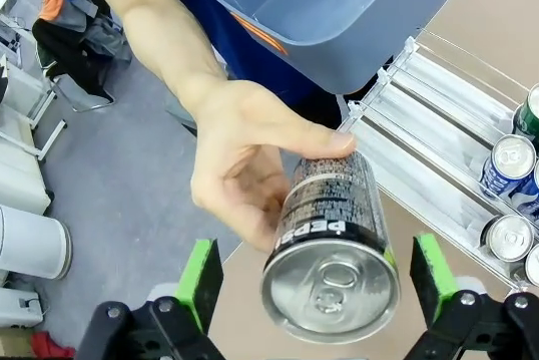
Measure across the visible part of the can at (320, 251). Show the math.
Physical size ≈ 4.1 cm
Edges: (268, 258), (388, 242)
Size in pixels = √((388 − 268)² + (258 − 242)²) = 121 px
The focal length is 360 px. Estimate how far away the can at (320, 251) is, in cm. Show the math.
Distance = focal length × physical size / size in pixels = 360 × 4.1 / 121 = 12.2 cm
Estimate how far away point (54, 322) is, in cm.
163.4
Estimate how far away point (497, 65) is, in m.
0.536
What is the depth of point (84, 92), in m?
2.057
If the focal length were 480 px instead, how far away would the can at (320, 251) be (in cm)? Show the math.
Distance = focal length × physical size / size in pixels = 480 × 4.1 / 121 = 16.3 cm
